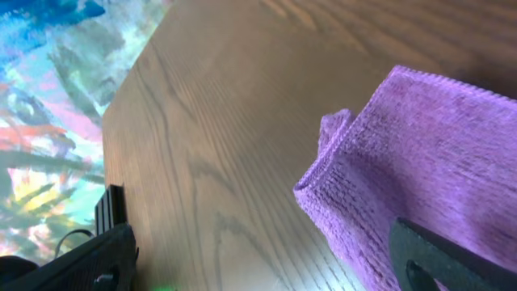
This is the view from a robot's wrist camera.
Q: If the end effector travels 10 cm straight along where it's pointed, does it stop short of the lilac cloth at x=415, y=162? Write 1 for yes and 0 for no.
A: 0
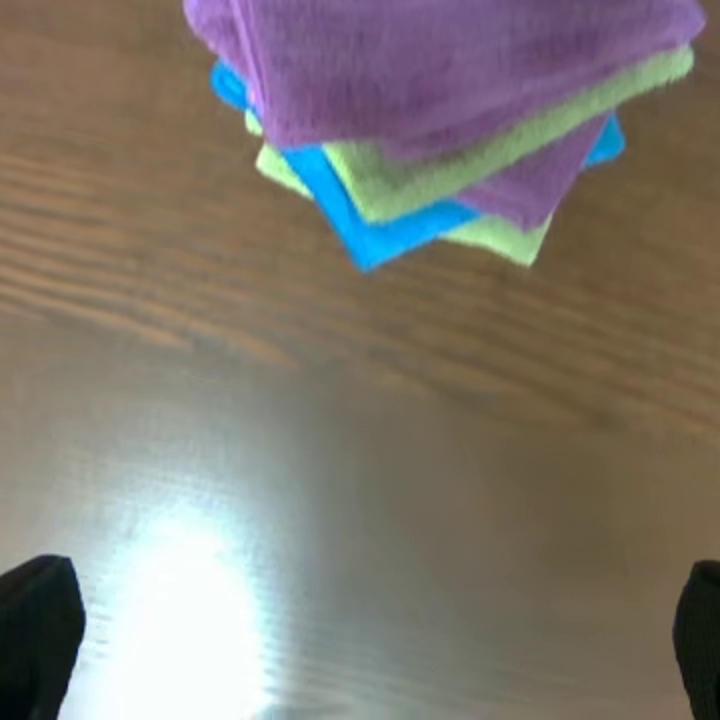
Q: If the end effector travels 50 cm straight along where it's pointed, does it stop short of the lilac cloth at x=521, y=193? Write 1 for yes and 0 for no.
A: 0
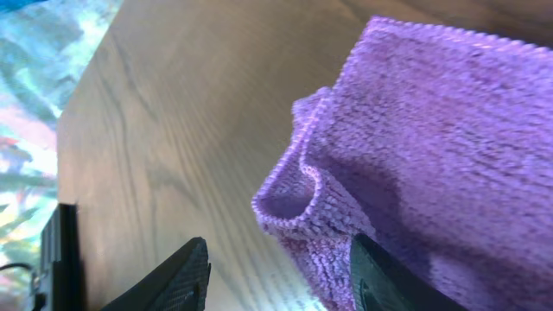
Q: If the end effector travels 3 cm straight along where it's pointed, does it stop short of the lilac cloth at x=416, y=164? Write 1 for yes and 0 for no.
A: 0
